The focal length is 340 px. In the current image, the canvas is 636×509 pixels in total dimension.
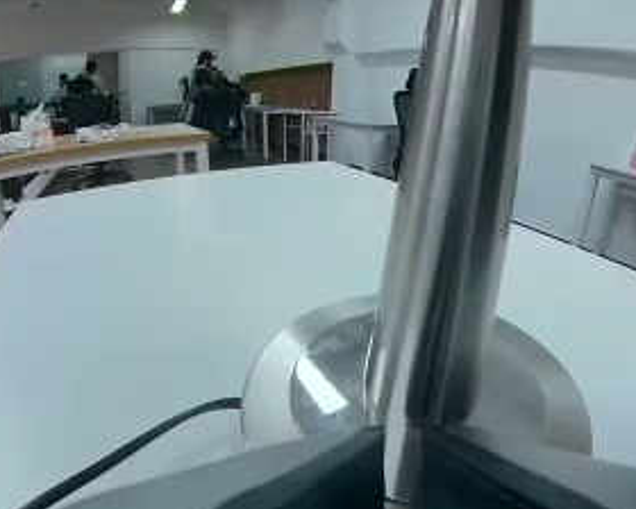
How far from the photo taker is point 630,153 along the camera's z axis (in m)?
1.553

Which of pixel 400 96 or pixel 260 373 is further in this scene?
pixel 400 96

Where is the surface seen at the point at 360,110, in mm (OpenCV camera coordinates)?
(465, -1754, 3957)

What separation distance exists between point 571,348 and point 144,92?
696.8cm

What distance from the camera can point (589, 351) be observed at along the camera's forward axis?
198mm

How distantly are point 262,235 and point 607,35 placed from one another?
253.6 centimetres

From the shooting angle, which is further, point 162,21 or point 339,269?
point 162,21

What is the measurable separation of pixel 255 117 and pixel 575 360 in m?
5.754

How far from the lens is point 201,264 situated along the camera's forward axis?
32.5 centimetres

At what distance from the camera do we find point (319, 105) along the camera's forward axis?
460.5cm

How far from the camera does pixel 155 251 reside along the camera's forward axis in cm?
34.7

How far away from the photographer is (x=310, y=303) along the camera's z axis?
27.2 cm

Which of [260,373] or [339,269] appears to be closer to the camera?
[260,373]

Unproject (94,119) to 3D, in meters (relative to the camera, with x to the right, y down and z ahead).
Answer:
(-2.255, -1.312, 3.121)

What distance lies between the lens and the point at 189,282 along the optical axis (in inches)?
11.61

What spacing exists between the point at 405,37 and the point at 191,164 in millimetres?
3219

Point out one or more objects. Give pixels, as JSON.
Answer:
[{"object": "slim upright pole", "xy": [446, 142]}]

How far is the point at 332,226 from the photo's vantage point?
0.417 metres
